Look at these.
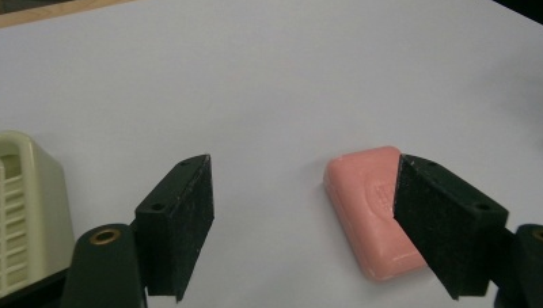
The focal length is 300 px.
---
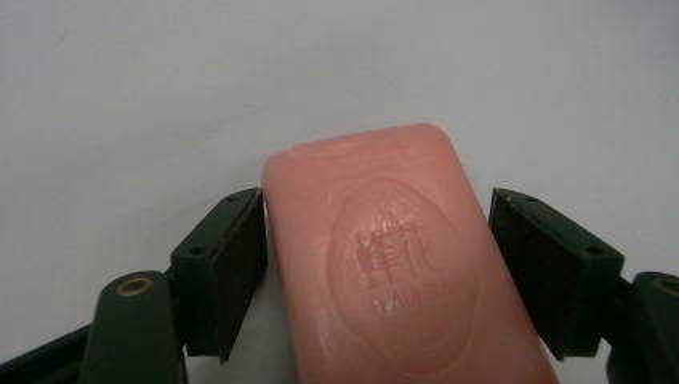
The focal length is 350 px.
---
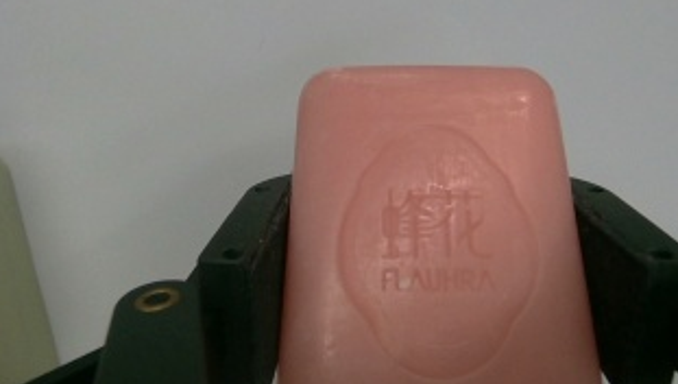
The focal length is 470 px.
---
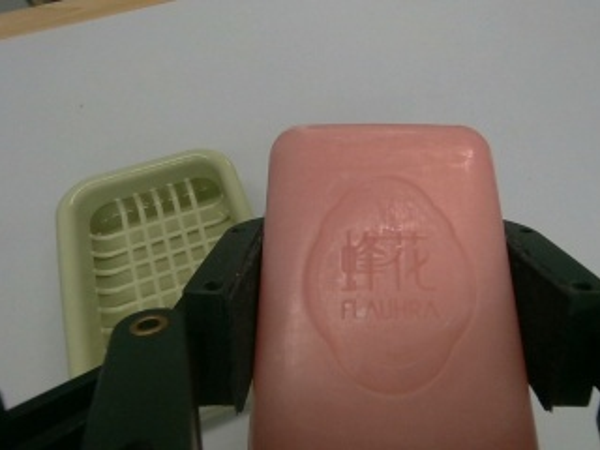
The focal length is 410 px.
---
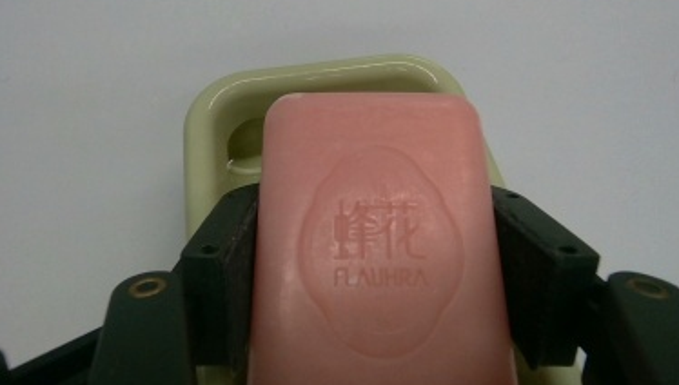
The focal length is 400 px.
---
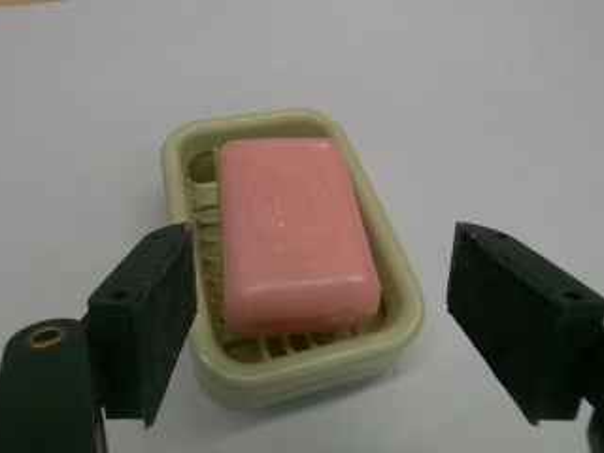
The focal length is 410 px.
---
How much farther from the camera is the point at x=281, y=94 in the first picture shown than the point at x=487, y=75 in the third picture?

18.3 centimeters

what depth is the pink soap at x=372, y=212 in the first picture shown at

approx. 16.5 centimeters

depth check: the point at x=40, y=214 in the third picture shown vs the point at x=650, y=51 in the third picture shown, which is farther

the point at x=650, y=51 in the third picture shown

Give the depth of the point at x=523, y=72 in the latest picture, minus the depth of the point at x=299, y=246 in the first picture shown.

11.2 centimeters

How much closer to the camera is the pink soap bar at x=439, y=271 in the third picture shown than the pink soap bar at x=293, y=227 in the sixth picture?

7.9 centimeters

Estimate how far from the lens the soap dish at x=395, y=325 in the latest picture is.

approx. 14.5 centimeters

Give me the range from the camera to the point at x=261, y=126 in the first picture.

approx. 23.7 centimeters

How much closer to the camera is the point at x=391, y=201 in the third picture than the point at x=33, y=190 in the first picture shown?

8.7 centimeters

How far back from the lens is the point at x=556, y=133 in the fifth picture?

approx. 15.6 centimeters

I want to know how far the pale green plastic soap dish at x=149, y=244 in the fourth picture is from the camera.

approx. 20.6 centimeters

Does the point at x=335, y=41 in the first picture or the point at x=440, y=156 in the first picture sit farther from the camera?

the point at x=335, y=41 in the first picture

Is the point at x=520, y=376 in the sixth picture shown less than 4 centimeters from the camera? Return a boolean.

false

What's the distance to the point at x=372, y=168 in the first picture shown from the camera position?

approx. 18.3 centimeters

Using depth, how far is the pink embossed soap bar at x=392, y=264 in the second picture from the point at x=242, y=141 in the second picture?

approx. 7.2 centimeters

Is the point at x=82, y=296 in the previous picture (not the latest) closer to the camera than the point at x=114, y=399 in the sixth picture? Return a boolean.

false

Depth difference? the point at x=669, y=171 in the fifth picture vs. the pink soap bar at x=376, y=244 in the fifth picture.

approx. 8.0 centimeters

